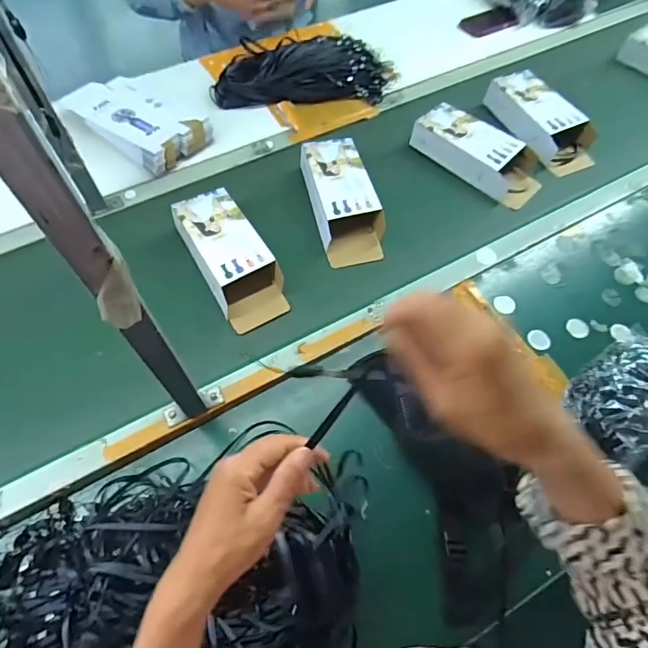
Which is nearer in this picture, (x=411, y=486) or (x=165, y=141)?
(x=411, y=486)

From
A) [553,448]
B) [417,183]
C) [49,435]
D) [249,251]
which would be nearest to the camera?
[553,448]

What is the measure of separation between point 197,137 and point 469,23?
0.776m

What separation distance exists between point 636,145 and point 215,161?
870 mm

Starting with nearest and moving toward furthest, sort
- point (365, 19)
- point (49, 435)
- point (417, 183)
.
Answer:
point (49, 435) < point (417, 183) < point (365, 19)

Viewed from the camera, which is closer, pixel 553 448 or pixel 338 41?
pixel 553 448

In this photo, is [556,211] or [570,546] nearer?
[570,546]

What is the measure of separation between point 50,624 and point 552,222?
949 mm

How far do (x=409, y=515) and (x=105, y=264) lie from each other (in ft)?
1.558

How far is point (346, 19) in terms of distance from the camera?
3.777ft

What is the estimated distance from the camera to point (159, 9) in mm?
1087

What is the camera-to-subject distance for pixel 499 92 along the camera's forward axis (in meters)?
0.948

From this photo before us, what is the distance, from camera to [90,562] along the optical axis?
524mm

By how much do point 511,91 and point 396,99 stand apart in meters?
0.239

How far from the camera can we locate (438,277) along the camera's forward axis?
30.37 inches

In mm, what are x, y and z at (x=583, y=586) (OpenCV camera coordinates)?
(185, 188, 327)

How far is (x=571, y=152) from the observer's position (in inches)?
35.55

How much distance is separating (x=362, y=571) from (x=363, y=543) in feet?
0.101

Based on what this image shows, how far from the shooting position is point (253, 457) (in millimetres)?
319

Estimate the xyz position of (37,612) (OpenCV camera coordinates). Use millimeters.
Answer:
(-328, 330, 522)

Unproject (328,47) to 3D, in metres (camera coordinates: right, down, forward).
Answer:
(0.011, -0.619, 1.021)

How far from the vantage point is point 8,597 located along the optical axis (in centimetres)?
54.0

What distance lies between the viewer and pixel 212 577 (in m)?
0.289
